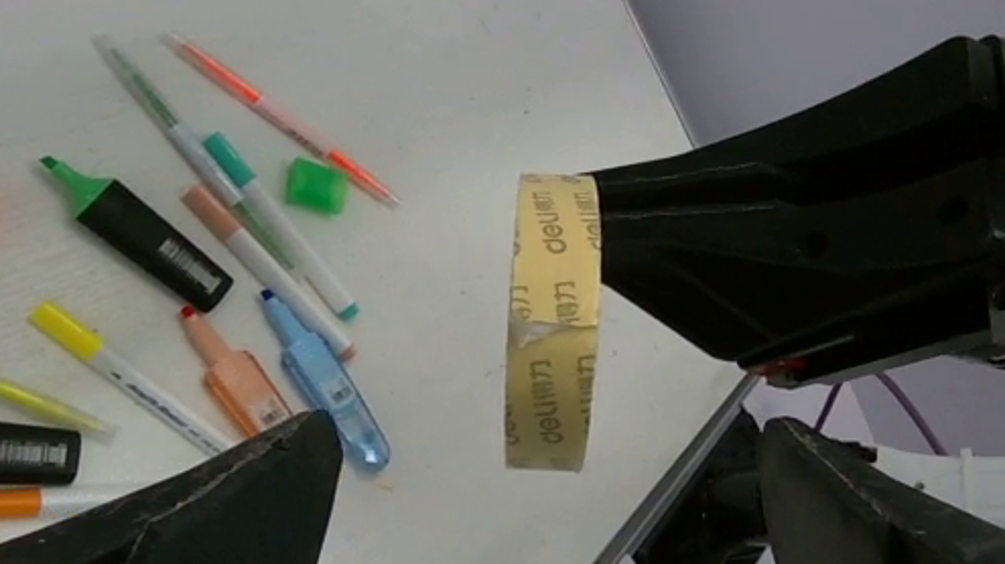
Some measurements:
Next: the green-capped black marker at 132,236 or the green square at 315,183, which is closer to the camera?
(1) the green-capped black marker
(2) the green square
(1) the green-capped black marker
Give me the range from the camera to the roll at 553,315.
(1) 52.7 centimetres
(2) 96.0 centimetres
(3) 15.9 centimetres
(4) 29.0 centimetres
(3) 15.9 centimetres
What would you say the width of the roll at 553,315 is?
1.8 centimetres
